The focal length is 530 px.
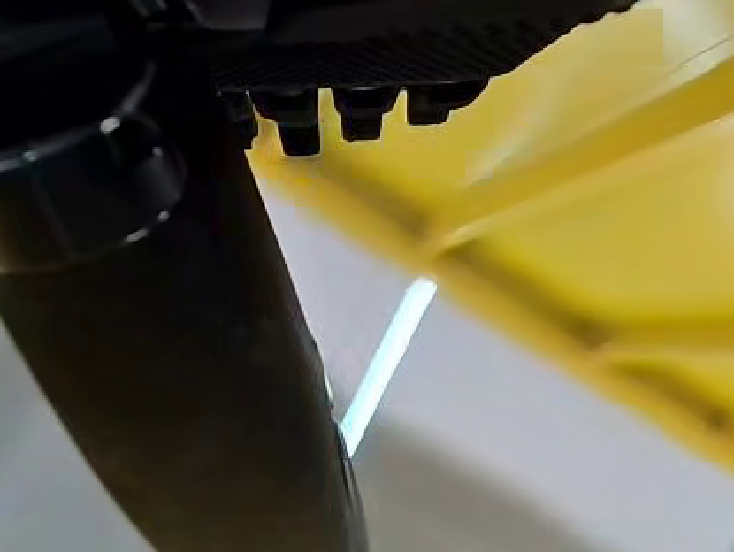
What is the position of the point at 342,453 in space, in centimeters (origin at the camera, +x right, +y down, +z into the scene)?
(-0.5, 3.4, 10.1)

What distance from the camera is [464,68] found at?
0.224 feet

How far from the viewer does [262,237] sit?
3.02 inches

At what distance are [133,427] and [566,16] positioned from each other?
0.074m

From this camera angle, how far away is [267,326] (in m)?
0.077

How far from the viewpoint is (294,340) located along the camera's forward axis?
0.084 meters

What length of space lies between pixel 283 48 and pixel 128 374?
4.6cm

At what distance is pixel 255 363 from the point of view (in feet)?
0.249

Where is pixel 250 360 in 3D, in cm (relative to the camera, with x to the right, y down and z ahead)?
(-1.7, 1.2, 7.5)

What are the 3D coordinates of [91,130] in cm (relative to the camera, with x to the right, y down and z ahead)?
(-3.0, -1.6, 5.5)

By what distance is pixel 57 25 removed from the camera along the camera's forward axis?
5.3cm

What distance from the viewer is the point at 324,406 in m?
0.091

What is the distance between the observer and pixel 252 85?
7.3cm

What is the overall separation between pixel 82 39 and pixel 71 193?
0.053 ft

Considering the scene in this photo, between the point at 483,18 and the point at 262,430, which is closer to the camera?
the point at 483,18

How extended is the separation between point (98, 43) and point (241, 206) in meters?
0.025

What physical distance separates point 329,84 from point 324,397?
5.1cm

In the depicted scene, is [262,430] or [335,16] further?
[262,430]

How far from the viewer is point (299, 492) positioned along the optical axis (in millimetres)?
89

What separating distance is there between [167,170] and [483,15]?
38mm
